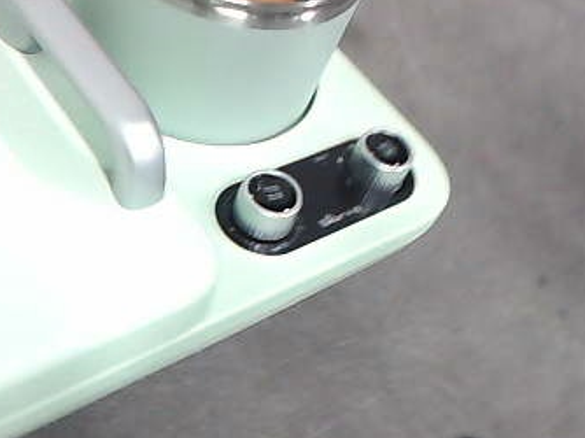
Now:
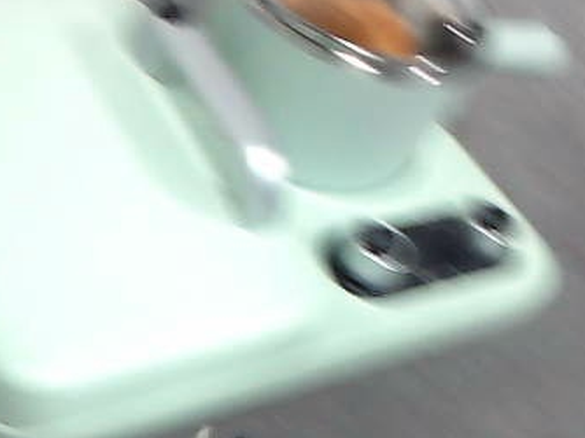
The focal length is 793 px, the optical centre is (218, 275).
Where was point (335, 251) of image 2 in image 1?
[228, 208]
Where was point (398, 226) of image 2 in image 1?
[292, 172]
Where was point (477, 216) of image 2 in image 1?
[373, 145]
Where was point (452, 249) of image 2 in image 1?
[347, 184]
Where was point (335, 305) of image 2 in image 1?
[232, 263]
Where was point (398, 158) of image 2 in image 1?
[282, 101]
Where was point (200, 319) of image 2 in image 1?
[85, 314]
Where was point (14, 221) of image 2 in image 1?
out of view
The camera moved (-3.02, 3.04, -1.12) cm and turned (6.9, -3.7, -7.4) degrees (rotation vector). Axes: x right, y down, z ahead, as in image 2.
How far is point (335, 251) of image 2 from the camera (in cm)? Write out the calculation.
In image 1: (228, 208)
Lens distortion: small
Without the rotation = (228, 208) rotated by (-6.9, 3.7, 7.4) degrees = (282, 309)
Disparity in y = 309 − 251 = 58 px
Pixels from centre = 309 − 275 = 34 px
Depth = (focal length × move down − pixels from centre × move ahead) / disparity = (793 × 3.04 − 34 × (-1.12)) / 58 = (2410.72 − (-38.08)) / 58 = 2448.8 / 58 = 42.2 cm
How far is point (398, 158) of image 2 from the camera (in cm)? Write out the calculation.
In image 1: (282, 101)
Lens distortion: small
Without the rotation = (282, 101) rotated by (-6.9, 3.7, 7.4) degrees = (348, 211)
Disparity in y = 211 − 158 = 53 px
Pixels from centre = 211 − 275 = -64 px
Depth = (focal length × move down − pixels from centre × move ahead) / disparity = (793 × 3.04 − (-64) × (-1.12)) / 53 = (2410.72 − 71.68) / 53 = 2339.04 / 53 = 44.1 cm
